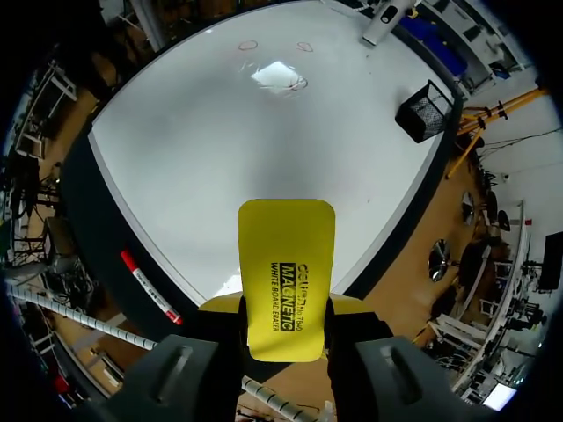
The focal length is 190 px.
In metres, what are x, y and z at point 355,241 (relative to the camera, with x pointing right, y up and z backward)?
(0.100, -0.038, -0.252)

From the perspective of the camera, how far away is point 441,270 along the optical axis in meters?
1.143

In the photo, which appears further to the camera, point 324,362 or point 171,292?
point 324,362

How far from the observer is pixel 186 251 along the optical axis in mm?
220

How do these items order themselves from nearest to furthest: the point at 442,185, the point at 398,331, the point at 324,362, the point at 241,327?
the point at 241,327, the point at 324,362, the point at 398,331, the point at 442,185

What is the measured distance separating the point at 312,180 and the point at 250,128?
0.379ft

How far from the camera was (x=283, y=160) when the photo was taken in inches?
9.59

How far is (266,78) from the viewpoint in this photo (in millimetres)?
247

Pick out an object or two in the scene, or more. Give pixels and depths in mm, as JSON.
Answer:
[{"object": "yellow eraser", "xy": [286, 273], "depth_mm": 88}]

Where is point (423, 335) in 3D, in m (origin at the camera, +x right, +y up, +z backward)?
(1.352, -1.184, -1.148)

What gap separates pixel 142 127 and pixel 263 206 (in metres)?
0.301

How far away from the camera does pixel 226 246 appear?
22.8cm

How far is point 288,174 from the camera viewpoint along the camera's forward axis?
9.59 inches

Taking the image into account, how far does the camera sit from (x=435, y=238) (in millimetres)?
1185

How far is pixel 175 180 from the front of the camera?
223 millimetres

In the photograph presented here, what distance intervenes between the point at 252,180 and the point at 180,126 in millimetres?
149

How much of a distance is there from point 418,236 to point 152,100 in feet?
5.288
